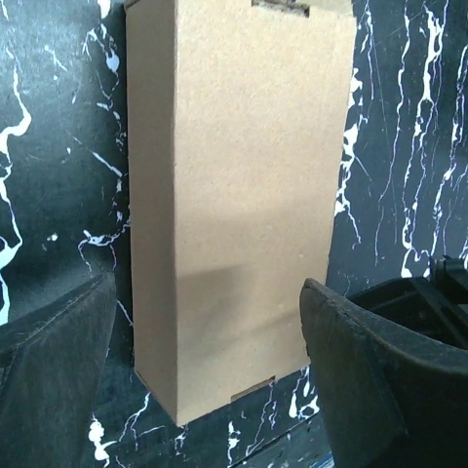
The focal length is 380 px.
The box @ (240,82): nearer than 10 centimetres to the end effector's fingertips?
yes
